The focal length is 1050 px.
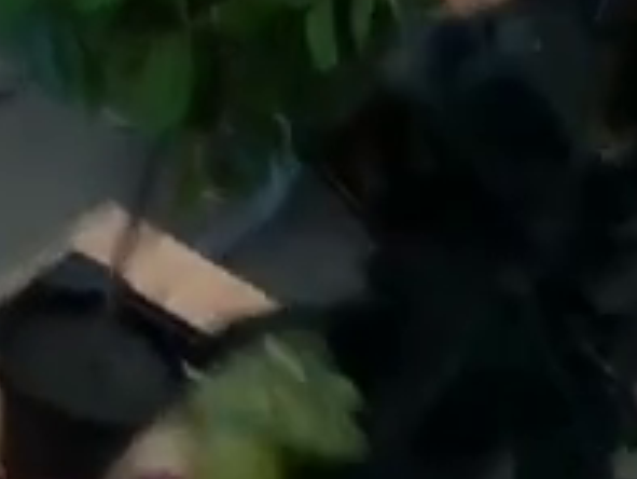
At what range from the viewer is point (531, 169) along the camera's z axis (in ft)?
0.858

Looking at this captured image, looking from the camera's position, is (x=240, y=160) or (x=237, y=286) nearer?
(x=240, y=160)

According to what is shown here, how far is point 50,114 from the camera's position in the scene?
2778 millimetres

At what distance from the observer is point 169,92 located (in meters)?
0.473

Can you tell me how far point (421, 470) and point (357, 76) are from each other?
0.975 feet

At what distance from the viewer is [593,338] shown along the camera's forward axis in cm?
23.4

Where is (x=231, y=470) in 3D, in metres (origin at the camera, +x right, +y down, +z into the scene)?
(-0.018, 0.046, 0.206)

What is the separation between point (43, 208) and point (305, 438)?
7.563 ft

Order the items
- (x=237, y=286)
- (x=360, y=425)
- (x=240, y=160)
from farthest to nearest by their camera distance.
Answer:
1. (x=237, y=286)
2. (x=240, y=160)
3. (x=360, y=425)

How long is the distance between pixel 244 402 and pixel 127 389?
0.428 metres

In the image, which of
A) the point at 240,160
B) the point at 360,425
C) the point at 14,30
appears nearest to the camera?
the point at 360,425

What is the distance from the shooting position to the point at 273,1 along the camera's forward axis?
45.2 cm

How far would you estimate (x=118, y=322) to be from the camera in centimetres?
68.5

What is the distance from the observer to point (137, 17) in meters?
0.459

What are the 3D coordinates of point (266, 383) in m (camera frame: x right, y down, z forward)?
(-0.011, 0.031, 0.221)

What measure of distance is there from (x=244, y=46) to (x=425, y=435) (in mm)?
286

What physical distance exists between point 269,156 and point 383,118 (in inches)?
10.16

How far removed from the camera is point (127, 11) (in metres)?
0.455

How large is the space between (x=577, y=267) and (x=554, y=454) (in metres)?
0.043

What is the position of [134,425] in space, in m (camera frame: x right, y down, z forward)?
(-0.109, 0.109, 0.604)

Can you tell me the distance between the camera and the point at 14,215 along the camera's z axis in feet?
7.723

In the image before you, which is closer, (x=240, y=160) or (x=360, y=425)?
(x=360, y=425)
